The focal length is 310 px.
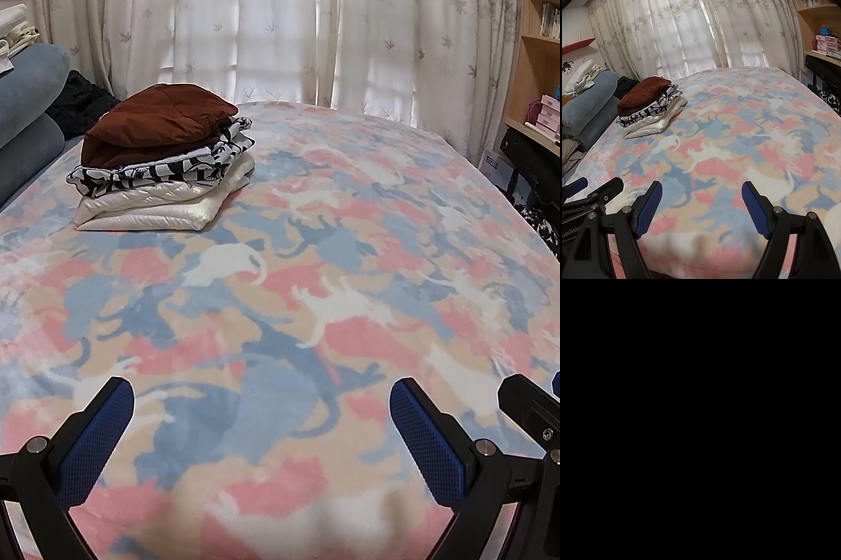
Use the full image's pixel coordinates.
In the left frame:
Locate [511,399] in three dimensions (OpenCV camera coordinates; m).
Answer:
(0.108, 0.053, 0.103)

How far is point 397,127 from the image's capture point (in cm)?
111.7

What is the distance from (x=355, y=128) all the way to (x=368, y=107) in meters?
0.41

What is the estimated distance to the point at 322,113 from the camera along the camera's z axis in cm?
113.9

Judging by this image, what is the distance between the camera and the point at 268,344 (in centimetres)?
34.2

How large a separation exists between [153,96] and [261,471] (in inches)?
26.57

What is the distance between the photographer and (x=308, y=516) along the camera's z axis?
0.641ft

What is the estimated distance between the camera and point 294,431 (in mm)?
261

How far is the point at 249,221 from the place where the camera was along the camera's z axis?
0.53 meters

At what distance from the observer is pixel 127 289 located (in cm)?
38.2

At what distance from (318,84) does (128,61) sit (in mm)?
882

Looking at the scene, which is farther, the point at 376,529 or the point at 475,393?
the point at 475,393

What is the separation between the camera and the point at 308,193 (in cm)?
61.6

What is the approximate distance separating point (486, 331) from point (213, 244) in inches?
17.58

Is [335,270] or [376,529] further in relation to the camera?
[335,270]

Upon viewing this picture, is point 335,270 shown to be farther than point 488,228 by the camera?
No

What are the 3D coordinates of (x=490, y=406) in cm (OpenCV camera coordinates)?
(26.1, 14.9, 28.8)
